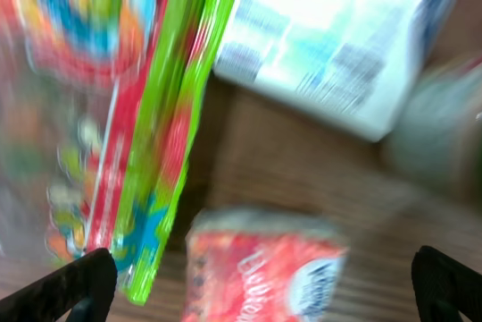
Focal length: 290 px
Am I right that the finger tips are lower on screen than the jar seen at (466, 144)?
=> yes
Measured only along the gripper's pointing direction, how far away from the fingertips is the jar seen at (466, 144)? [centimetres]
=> approx. 1.8 centimetres
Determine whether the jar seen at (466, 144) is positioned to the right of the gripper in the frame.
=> yes
